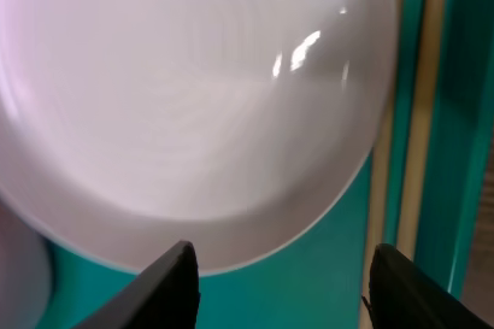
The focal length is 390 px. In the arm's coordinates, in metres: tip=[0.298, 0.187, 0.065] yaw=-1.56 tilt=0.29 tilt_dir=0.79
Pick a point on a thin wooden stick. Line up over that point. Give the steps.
Thin wooden stick: pixel (428, 57)
Where the gripper would land: (311, 186)
Error right in the image ≈ 0.039 m
Error up in the image ≈ 0.048 m
Image right, in the arm's axes = (cos(yaw), sin(yaw)) = (cos(-1.56), sin(-1.56)) = (0.011, -1.000)
Image up, in the arm's axes = (-sin(yaw), cos(yaw)) = (1.000, 0.011)
Move = error right * image right + error up * image up = 0.039 * (0.011, -1.000) + 0.048 * (1.000, 0.011) = (0.048, -0.038) m
Target = tip + move = (0.298, 0.187) + (0.048, -0.038) = (0.346, 0.149) m
Distance to move = sqrt(0.048^2 + (-0.038)^2) = 0.061 m
Lined up before moving (within 0.02 m)? 0.061 >= 0.02, so no
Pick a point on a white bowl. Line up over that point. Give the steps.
White bowl: pixel (160, 39)
Where the gripper would land: (311, 186)
Error right in the image ≈ -0.062 m
Error up in the image ≈ 0.053 m
Image right, in the arm's axes = (cos(yaw), sin(yaw)) = (cos(-1.56), sin(-1.56)) = (0.011, -1.000)
Image up, in the arm's axes = (-sin(yaw), cos(yaw)) = (1.000, 0.011)
Move = error right * image right + error up * image up = -0.062 * (0.011, -1.000) + 0.053 * (1.000, 0.011) = (0.052, 0.063) m
Target = tip + move = (0.298, 0.187) + (0.052, 0.063) = (0.350, 0.250) m
Distance to move = sqrt(0.052^2 + 0.063^2) = 0.082 m
Lined up before moving (within 0.02 m)? 0.082 >= 0.02, so no
